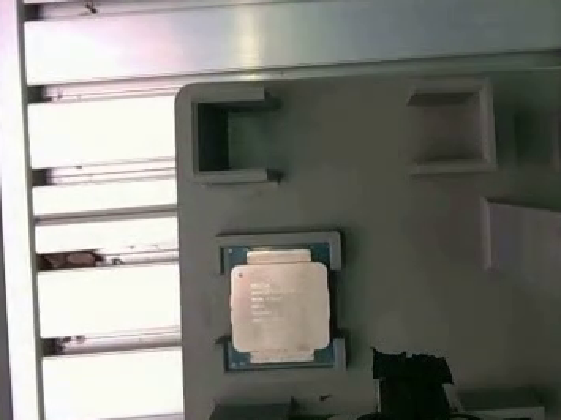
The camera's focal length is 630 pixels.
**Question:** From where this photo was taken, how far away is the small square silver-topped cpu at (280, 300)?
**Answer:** The z-distance from the camera to the small square silver-topped cpu at (280, 300) is 27.4 centimeters.

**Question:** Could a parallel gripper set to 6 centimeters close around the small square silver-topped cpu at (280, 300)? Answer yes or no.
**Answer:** Yes

